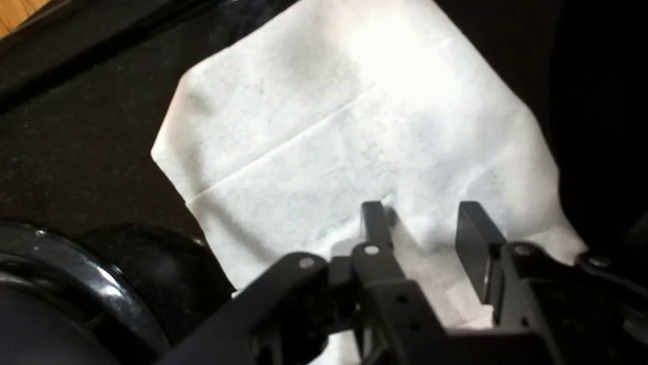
Tell me how far into the scene the white napkin near (316, 140) sits, measured from the camera. Measure in cm. Just the number. 18
What's the camera's distance to pixel (187, 281)? Measure in cm. Just the number. 20
The white napkin near (316, 140) is how far from pixel (197, 311)? Measure in cm. Just the number. 9
between pixel (66, 87) and pixel (433, 250) which is further from camera pixel (66, 87)
Is pixel (106, 38) nearer than 10 cm to the camera or not? Answer yes or no. no
